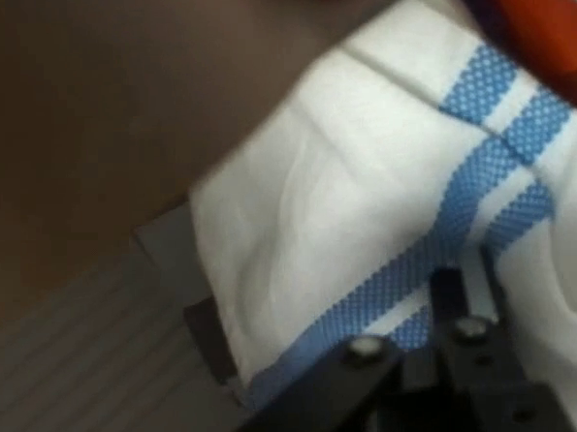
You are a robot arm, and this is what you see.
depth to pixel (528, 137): 12.4cm
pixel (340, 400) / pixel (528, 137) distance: 5.8cm
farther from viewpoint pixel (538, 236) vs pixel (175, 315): Pixel (175, 315)
